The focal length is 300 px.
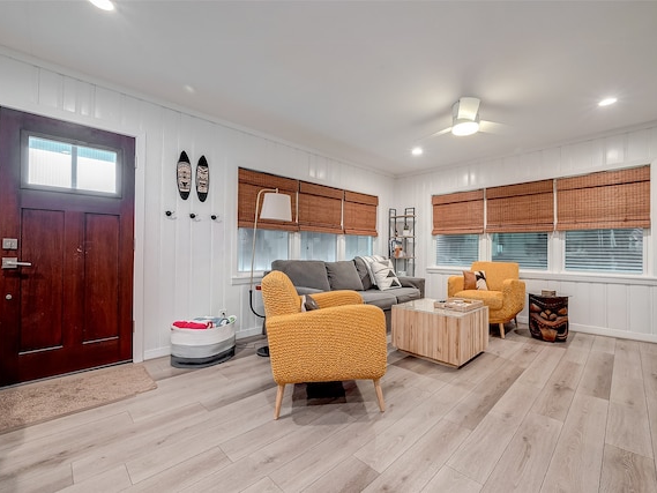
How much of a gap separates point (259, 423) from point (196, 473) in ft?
1.49

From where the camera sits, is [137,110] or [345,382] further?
[137,110]

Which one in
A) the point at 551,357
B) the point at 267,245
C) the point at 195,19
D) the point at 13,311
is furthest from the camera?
the point at 267,245

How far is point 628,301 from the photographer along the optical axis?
342 centimetres

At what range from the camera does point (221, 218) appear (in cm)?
344

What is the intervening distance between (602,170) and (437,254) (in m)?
2.43

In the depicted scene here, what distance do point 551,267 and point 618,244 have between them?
745 millimetres

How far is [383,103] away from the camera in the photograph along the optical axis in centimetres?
297

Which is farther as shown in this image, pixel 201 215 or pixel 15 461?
pixel 201 215

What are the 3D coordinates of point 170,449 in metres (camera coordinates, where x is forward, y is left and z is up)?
(1.61, 0.82, -1.07)

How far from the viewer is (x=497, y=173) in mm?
4464

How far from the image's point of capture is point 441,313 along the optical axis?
271cm

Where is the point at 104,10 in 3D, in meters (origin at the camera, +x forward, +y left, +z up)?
(1.92, 1.39, 1.46)

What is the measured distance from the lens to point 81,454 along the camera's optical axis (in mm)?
1588

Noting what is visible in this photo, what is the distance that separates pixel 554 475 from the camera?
137 cm

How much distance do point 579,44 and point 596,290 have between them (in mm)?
3000

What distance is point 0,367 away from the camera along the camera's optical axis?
2307 millimetres

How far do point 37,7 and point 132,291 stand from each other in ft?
6.90

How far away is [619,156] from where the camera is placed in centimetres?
348

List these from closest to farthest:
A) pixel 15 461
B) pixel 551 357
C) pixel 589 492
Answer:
1. pixel 589 492
2. pixel 15 461
3. pixel 551 357

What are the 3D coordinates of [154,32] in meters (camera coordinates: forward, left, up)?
(2.10, 1.19, 1.46)

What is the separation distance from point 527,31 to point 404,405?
2616mm

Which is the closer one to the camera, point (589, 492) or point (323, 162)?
point (589, 492)
